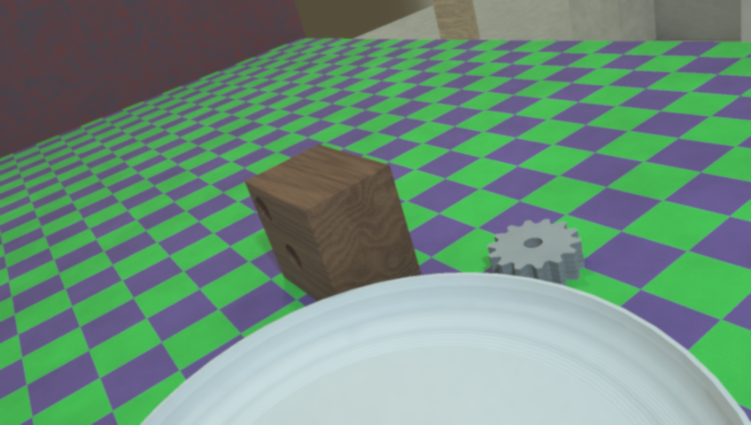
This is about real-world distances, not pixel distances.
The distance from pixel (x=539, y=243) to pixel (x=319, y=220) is 11.0 centimetres.
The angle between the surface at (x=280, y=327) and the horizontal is 82°.
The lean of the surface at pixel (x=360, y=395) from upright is 90°.
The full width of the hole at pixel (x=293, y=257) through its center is 1.6 centimetres.
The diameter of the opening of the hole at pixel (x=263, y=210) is 1.7 centimetres.
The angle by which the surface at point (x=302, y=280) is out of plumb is 0°.
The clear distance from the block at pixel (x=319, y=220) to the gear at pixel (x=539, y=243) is 3.9 centimetres.
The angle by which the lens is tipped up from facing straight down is 64°.
